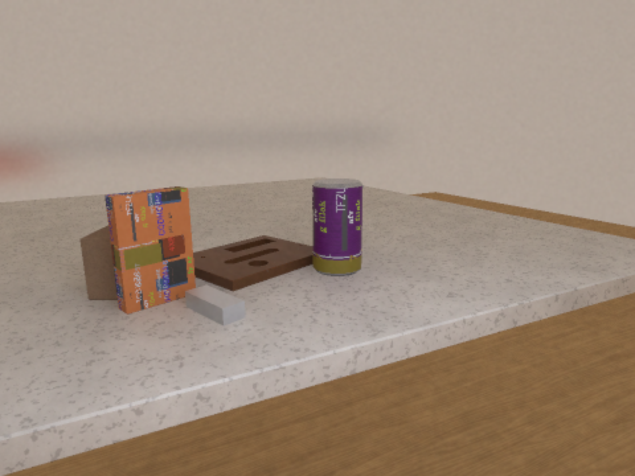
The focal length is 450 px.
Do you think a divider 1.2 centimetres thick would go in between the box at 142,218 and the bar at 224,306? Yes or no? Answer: yes
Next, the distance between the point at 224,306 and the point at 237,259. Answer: 18.9 centimetres
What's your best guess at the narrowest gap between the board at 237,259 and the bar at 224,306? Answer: 3.7 centimetres
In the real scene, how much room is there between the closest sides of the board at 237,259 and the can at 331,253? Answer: 0.8 centimetres
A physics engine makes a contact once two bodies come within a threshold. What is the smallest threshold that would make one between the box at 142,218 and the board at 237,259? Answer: 3.4 centimetres
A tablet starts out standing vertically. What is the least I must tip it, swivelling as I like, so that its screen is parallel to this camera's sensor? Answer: 14°
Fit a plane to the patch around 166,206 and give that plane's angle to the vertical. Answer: 0°
